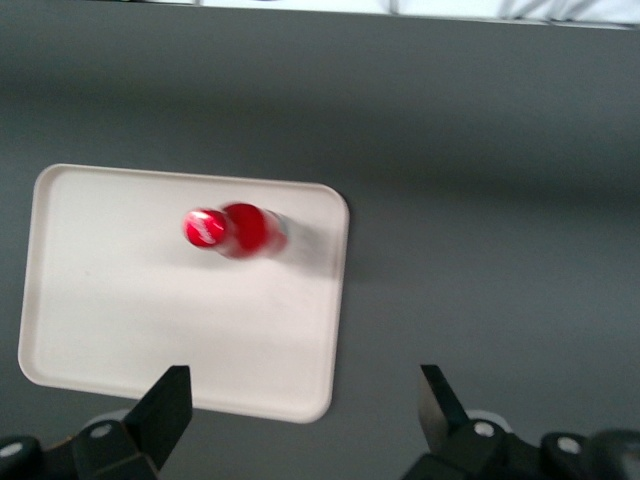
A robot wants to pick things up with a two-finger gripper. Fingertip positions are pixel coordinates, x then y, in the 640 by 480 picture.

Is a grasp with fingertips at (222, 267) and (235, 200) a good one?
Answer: Yes

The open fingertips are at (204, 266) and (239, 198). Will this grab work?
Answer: Yes

